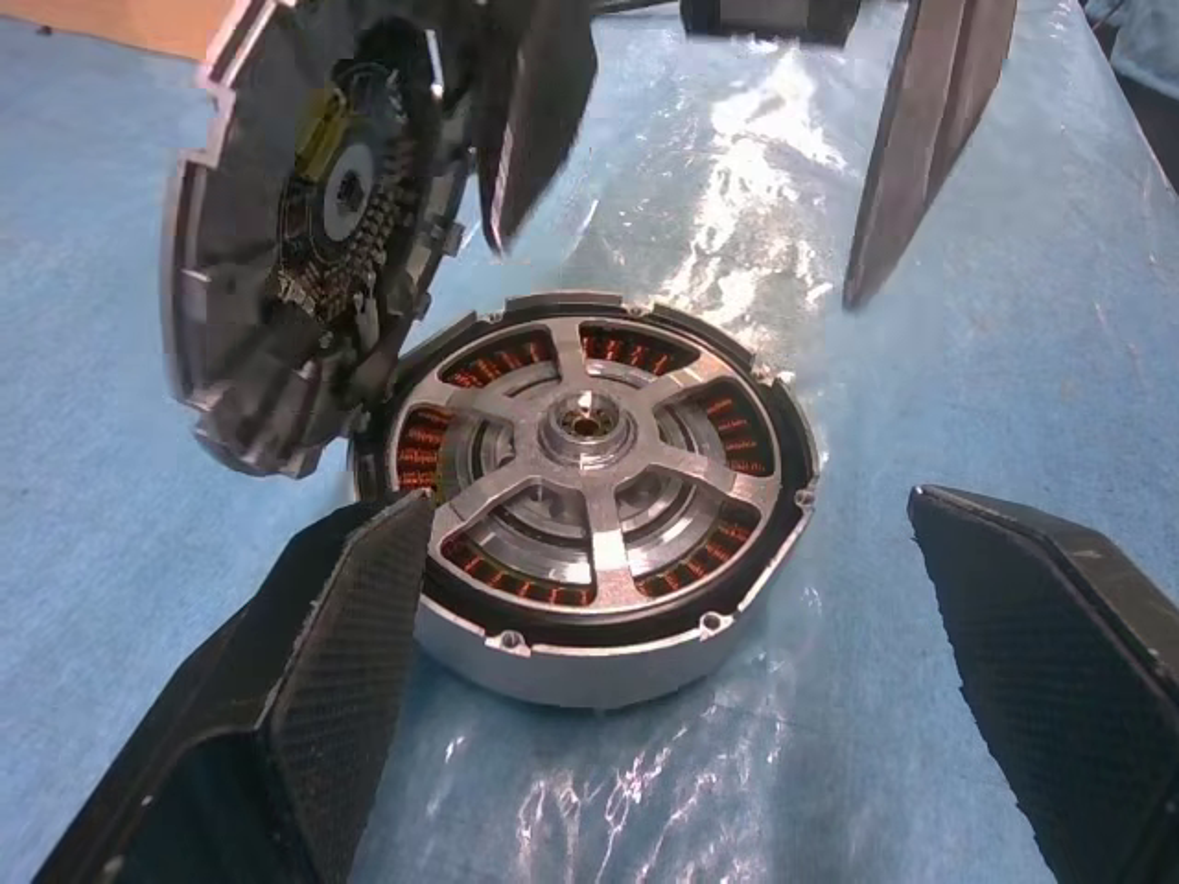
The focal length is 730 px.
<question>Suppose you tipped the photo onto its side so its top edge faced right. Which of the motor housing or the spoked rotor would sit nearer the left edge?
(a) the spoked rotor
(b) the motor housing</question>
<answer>(b) the motor housing</answer>
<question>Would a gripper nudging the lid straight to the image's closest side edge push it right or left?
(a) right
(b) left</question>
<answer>(b) left</answer>
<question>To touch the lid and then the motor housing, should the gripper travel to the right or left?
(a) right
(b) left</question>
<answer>(a) right</answer>
